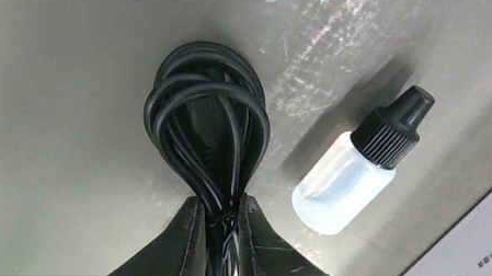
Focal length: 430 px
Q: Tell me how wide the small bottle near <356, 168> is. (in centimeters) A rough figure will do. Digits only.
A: 2
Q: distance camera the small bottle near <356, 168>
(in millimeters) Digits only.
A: 129
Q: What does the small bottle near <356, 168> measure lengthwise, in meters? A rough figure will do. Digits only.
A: 0.05
